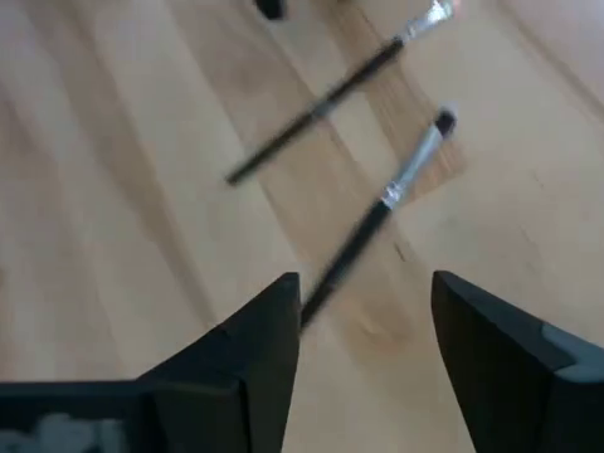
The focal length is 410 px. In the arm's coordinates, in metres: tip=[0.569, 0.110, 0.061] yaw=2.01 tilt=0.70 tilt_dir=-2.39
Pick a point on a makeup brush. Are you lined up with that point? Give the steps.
Makeup brush: pixel (266, 155)
Spot straight below the gripper: (397, 311)
Gap right in the image: about -0.060 m
Gap up in the image: about 0.075 m
Image right, in the arm's axes = (cos(yaw), sin(yaw)) = (cos(2.01), sin(2.01)) = (-0.425, 0.905)
Image up, in the arm's axes = (-sin(yaw), cos(yaw)) = (-0.905, -0.425)
Move = gap right * image right + gap up * image up = -0.060 * (-0.425, 0.905) + 0.075 * (-0.905, -0.425) = (-0.042, -0.086) m
New position = tip + move = (0.569, 0.110) + (-0.042, -0.086) = (0.527, 0.024) m
Distance to move = sqrt((-0.042)^2 + (-0.086)^2) = 0.096 m
Lined up (within 0.02 m)? 0.096 >= 0.02, so no
